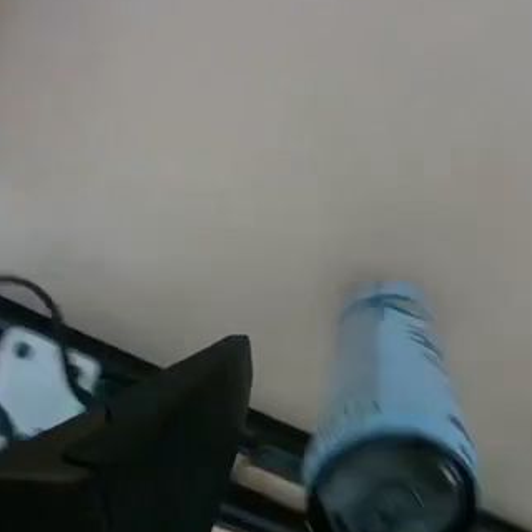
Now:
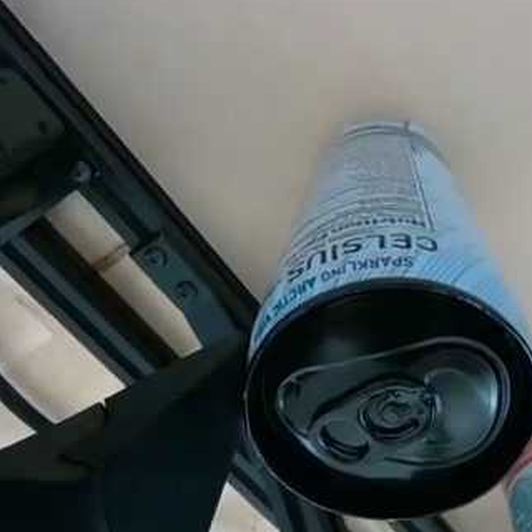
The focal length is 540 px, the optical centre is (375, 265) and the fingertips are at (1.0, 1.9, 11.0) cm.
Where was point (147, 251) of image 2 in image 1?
[259, 455]
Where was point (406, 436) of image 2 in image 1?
[406, 520]
